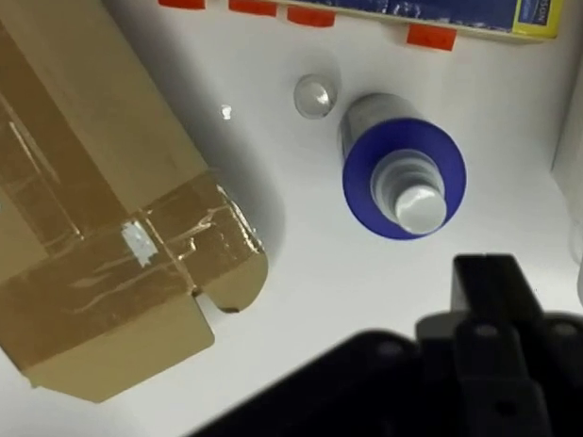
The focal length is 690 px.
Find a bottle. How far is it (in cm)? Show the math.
Position in the image: (403, 162)
Edge pixels: (344, 168), (463, 163)
Size in the image = √((463 − 344)² + (168 − 163)²) = 119 px
Physical size ≈ 4.9 cm
Distance from the camera = focal length × physical size / size in the image = 690 × 4.9 / 119 = 28.4 cm
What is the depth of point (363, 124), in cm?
34.5
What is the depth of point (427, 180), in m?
0.247
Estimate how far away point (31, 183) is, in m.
0.347
